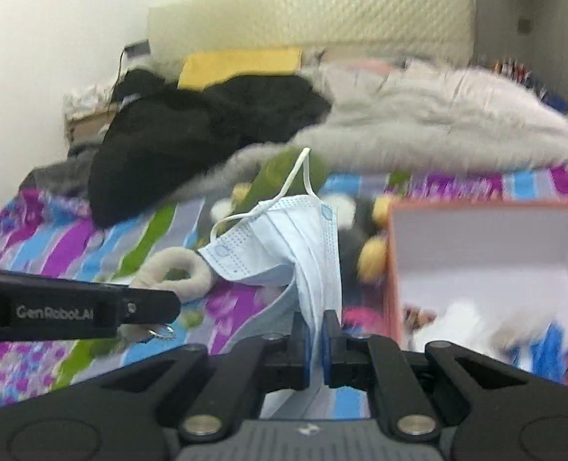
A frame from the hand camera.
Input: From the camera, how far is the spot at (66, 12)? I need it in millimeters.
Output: 1518 mm or so.
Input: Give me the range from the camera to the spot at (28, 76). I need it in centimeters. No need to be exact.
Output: Close to 140 cm.
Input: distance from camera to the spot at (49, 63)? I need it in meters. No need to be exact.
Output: Its depth is about 1.52 m.
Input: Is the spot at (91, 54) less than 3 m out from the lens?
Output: Yes.
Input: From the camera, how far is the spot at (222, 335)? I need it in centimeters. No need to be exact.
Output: 47 cm from the camera.
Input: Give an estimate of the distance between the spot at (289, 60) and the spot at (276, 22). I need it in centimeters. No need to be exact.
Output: Best guess: 26 cm.
